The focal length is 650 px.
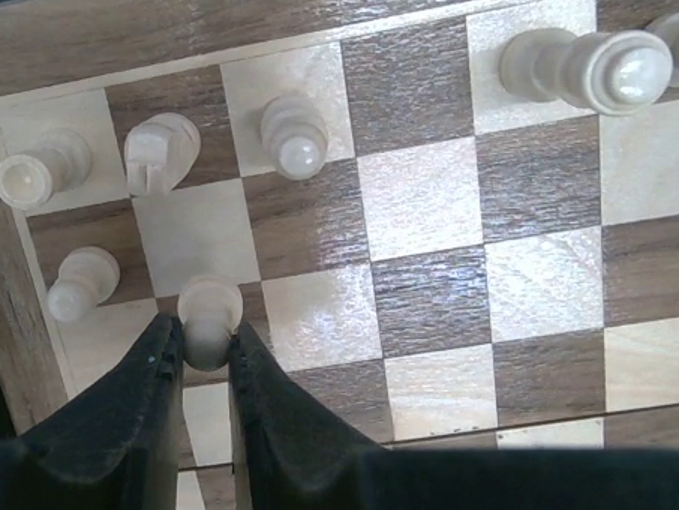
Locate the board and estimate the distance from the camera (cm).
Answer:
(221, 3), 15.7 cm

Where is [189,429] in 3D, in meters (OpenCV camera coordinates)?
(-0.046, 0.053, 0.193)

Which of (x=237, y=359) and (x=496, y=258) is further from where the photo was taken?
(x=496, y=258)

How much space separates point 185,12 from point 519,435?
0.502ft

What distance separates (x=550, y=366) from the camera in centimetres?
19.9

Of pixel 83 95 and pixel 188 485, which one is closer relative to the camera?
pixel 83 95

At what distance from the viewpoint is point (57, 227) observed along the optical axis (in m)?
0.17

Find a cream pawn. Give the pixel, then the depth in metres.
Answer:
(209, 299), 0.148 metres

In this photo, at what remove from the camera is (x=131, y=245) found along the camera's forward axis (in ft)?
0.57

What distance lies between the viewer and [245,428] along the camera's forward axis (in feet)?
0.28

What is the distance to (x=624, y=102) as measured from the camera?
0.424 ft

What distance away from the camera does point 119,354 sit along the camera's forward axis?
0.18m

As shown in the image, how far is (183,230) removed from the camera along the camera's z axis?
0.570ft

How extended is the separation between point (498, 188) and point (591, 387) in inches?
2.65

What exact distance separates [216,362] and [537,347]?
10.2cm

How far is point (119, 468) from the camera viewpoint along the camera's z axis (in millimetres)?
61

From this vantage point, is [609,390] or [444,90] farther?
[609,390]

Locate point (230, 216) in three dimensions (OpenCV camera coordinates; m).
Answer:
(-0.030, -0.010, 0.174)

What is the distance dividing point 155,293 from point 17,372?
0.05 meters
